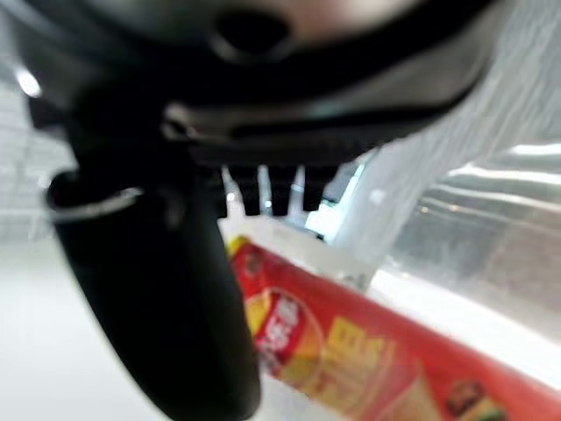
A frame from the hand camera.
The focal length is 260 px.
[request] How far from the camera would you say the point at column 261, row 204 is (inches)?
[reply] 6 in
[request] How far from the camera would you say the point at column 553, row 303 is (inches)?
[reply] 8 in
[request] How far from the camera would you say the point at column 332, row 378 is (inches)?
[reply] 4 in
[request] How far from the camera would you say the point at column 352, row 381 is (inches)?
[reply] 4 in
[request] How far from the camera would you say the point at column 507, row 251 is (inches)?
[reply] 10 in
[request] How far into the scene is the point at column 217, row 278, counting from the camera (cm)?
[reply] 6 cm
